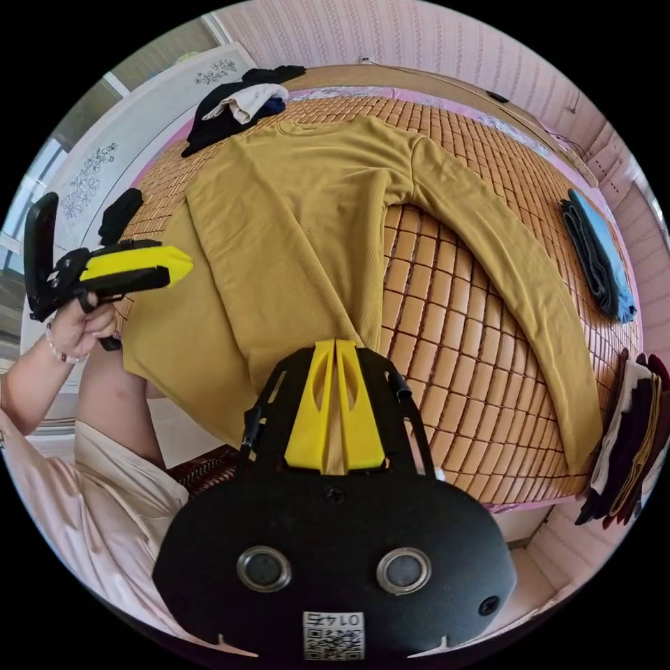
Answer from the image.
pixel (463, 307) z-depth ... 18.2 cm
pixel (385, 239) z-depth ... 20.3 cm
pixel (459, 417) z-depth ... 16.9 cm
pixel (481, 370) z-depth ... 17.2 cm
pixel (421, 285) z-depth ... 19.2 cm
